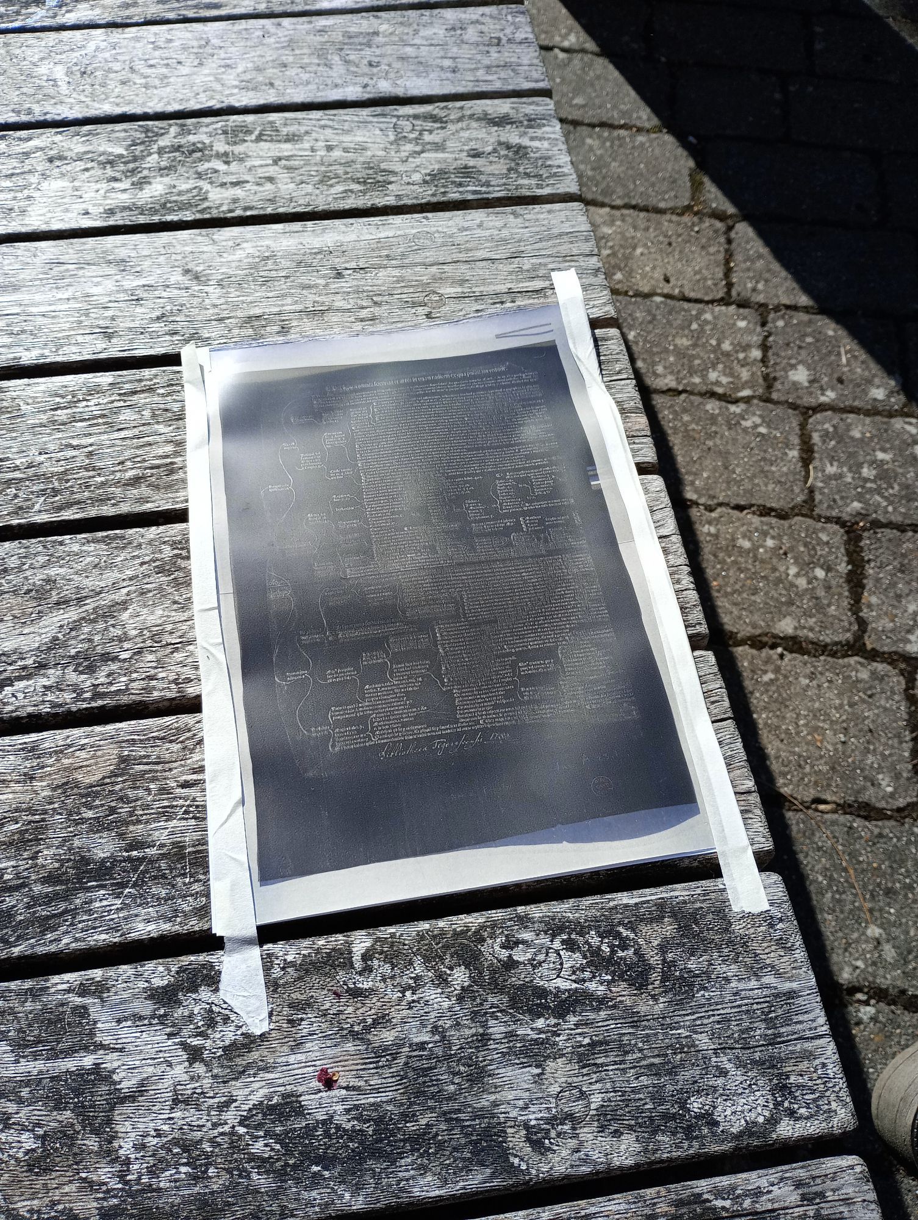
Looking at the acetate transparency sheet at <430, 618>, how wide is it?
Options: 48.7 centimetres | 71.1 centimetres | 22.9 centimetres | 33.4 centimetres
22.9 centimetres
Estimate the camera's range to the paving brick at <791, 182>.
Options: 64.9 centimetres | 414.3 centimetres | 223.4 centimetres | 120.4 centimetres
120.4 centimetres
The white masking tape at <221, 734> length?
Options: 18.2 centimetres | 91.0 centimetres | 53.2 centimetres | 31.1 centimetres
31.1 centimetres
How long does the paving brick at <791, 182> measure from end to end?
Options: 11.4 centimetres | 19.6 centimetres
19.6 centimetres
